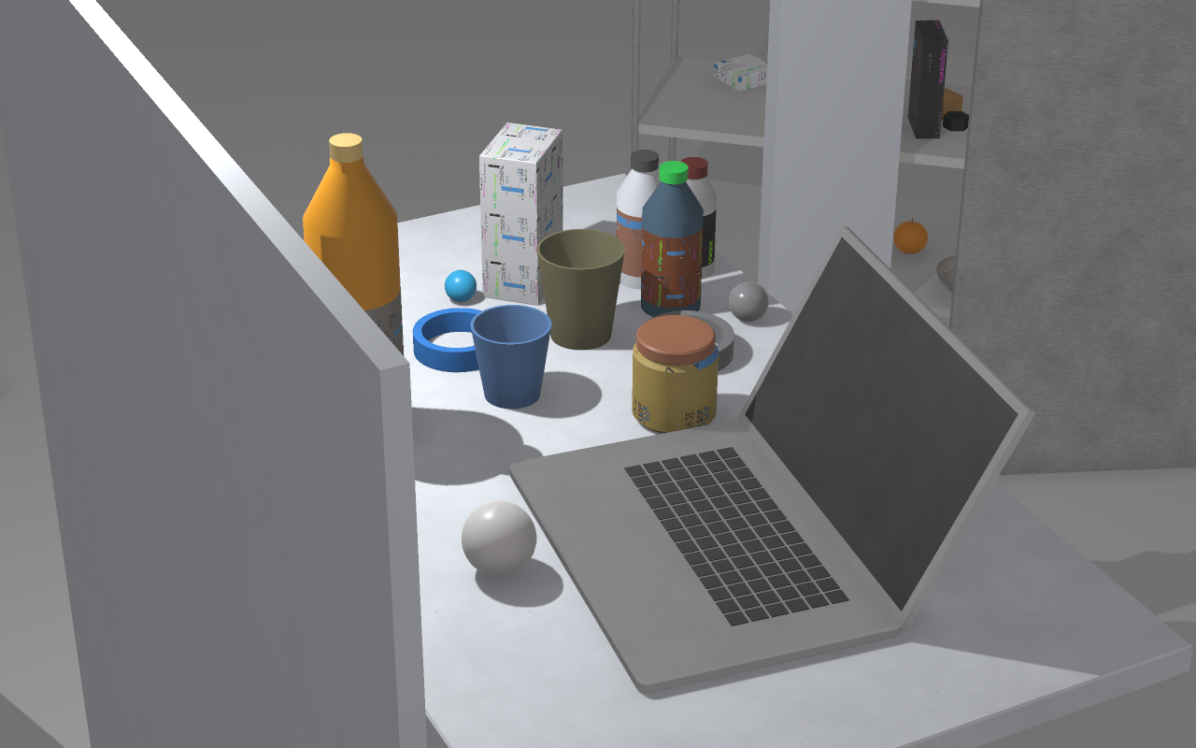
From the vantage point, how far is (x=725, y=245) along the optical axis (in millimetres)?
4051

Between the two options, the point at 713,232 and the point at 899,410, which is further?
the point at 713,232

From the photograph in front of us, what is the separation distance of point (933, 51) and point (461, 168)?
106.9cm

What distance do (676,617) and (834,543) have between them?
185 mm

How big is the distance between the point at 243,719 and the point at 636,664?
35.7cm

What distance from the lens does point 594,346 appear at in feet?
7.720

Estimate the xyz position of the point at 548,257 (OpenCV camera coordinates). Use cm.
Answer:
(-5.2, -12.2, 235.6)

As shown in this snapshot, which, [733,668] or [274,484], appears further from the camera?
[733,668]

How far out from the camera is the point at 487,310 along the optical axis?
88.83 inches

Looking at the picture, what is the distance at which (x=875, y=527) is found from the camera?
198.4 cm

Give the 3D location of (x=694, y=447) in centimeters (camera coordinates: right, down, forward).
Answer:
(9.3, 7.1, 216.7)

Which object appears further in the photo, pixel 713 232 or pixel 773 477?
pixel 713 232

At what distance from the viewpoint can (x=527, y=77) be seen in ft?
15.607

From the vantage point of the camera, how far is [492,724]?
1.826 metres

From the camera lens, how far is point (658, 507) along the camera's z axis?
207.6 cm

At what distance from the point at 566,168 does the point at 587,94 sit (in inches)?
14.21

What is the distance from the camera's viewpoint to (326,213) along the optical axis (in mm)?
2065

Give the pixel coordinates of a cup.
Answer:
(580, 285)
